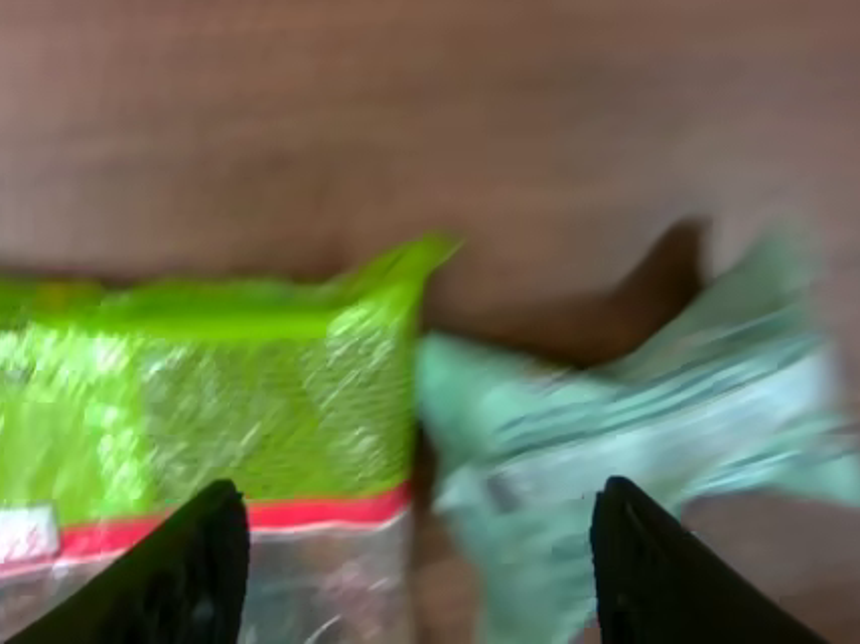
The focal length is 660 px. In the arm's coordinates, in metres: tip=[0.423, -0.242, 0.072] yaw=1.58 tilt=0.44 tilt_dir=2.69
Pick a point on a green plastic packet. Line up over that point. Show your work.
Green plastic packet: pixel (81, 403)
Going straight down, the gripper lands at: (372, 418)
Offset right in the image ≈ -0.060 m
Offset up in the image ≈ 0.006 m
Image right, in the arm's axes = (cos(yaw), sin(yaw)) = (cos(1.58), sin(1.58)) = (-0.009, 1.000)
Image up, in the arm's axes = (-sin(yaw), cos(yaw)) = (-1.000, -0.009)
Move = offset right × image right + offset up × image up = -0.060 × (-0.009, 1.000) + 0.006 × (-1.000, -0.009) = (-0.005, -0.060) m
Target = tip + move = (0.423, -0.242) + (-0.005, -0.060) = (0.418, -0.302) m
Length of the move = √((-0.005)² + (-0.060)²) = 0.060 m
Lined up already (within 0.02 m)? 0.060 ≥ 0.02, so no
